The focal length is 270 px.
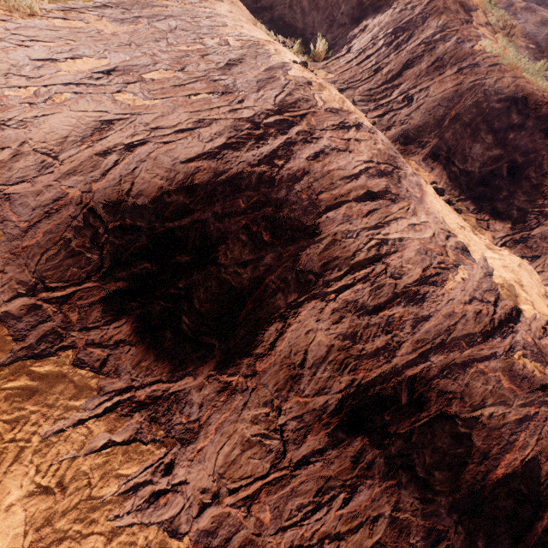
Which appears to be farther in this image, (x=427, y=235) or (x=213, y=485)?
(x=427, y=235)

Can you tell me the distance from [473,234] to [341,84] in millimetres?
6100

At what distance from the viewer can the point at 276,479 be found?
2.95 meters

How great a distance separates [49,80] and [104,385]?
4.39 metres

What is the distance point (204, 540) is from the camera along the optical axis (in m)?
2.73

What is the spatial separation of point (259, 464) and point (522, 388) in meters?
2.95

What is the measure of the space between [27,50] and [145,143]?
271 centimetres

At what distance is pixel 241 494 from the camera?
2.90 meters

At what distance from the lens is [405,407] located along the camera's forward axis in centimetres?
295

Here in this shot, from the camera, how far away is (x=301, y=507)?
2.88 metres

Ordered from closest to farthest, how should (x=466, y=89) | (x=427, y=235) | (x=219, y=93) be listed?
1. (x=427, y=235)
2. (x=219, y=93)
3. (x=466, y=89)

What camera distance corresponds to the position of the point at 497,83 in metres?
6.49

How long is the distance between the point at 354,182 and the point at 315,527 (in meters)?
4.00

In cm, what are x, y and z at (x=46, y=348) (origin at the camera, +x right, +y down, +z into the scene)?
(-245, 81, 295)

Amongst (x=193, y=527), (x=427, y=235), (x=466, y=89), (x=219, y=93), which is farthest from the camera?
(x=466, y=89)

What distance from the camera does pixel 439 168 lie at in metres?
6.45

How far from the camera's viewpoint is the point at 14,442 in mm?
2600

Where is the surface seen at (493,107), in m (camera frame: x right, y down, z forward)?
(5.18, -3.93, 6.46)

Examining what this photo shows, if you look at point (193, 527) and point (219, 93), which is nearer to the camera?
point (193, 527)

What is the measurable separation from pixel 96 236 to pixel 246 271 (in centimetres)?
186

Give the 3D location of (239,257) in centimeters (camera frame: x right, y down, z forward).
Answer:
(-45, -22, 359)

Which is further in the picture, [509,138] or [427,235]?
[509,138]

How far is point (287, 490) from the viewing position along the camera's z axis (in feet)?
9.57
